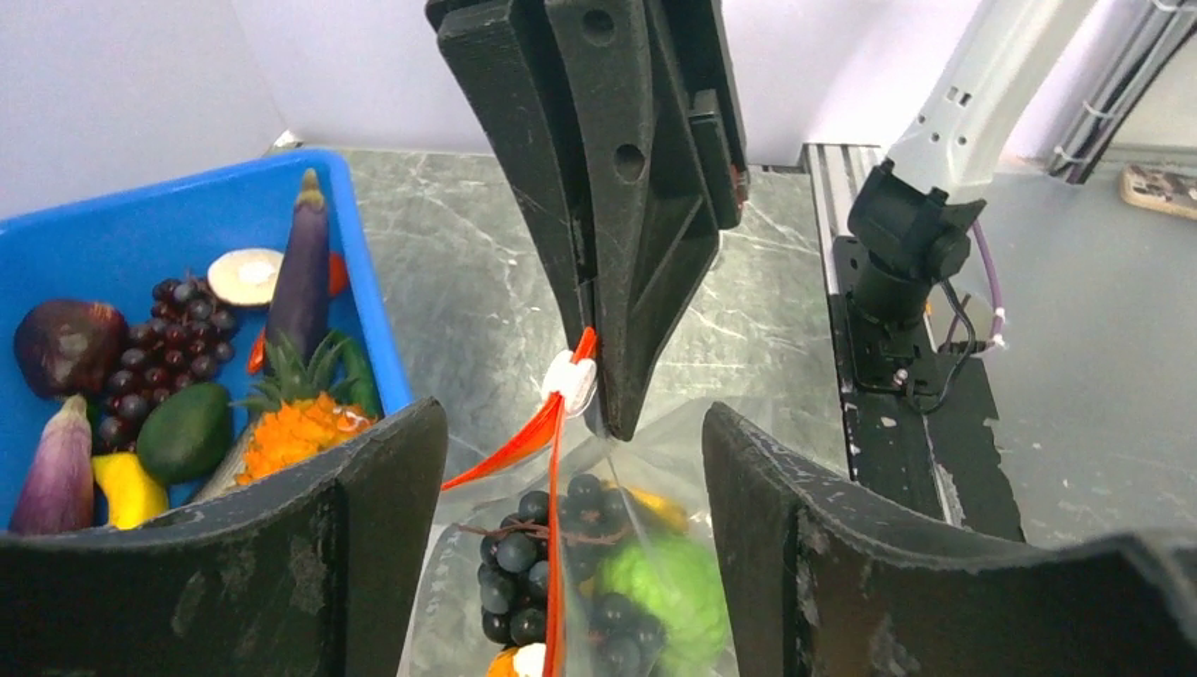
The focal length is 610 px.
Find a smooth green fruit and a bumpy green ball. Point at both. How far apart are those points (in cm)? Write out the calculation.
Smooth green fruit: at (185, 437), depth ≈ 44.5 cm
Bumpy green ball: at (662, 571), depth ≈ 41.0 cm
Gap across the image ≈ 35.8 cm
Depth gap = 44.5 - 41.0 = 3.5 cm
Distance = √(gap across the image² + depth gap²) = √(35.8² + 3.5²) = 36.0 cm
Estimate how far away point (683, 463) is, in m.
0.48
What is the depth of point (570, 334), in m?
0.18
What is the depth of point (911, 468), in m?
0.47
